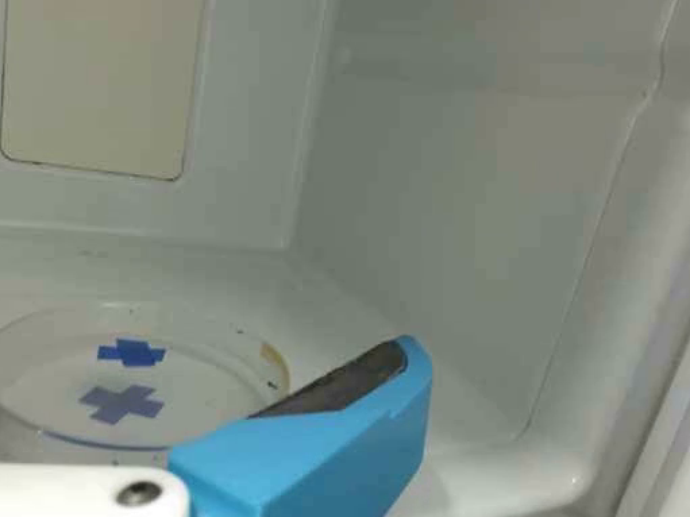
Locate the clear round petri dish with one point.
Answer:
(199, 378)

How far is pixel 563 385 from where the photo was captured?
0.724 ft

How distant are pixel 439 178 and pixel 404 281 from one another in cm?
5.7

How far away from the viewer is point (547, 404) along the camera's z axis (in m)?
0.226

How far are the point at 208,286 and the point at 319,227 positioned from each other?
9.1cm

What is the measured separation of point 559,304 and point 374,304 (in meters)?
0.127

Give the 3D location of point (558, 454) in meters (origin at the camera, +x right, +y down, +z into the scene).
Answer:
(0.078, 0.072, 0.218)

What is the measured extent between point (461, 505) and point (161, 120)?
0.288 metres

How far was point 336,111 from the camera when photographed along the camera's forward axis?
0.383m

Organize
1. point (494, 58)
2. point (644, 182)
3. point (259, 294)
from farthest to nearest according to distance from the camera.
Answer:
1. point (259, 294)
2. point (494, 58)
3. point (644, 182)

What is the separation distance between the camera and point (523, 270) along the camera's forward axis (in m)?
0.242

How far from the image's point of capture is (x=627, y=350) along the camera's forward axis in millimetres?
201

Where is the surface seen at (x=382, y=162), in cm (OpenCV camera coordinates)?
(2.1, -5.5, 33.7)

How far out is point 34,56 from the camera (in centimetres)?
32.9

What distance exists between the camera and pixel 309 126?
405mm

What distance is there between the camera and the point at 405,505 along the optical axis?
0.183 metres

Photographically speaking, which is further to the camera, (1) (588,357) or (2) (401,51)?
(2) (401,51)

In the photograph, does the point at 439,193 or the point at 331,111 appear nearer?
the point at 439,193
